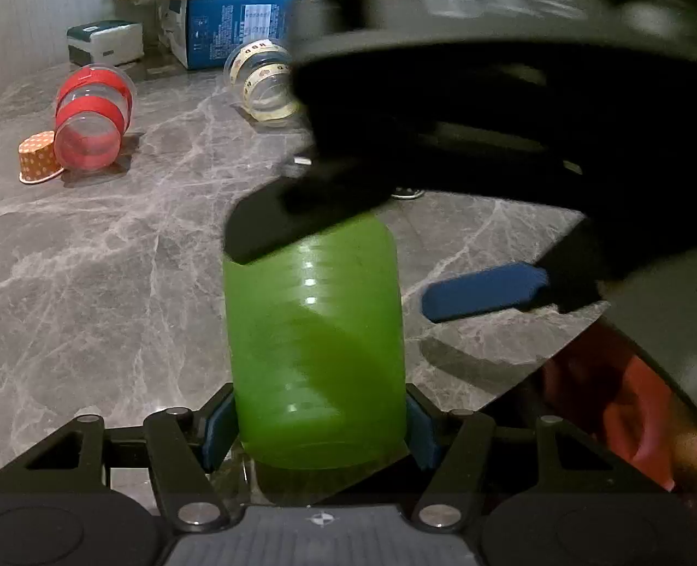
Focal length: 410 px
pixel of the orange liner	(37, 164)
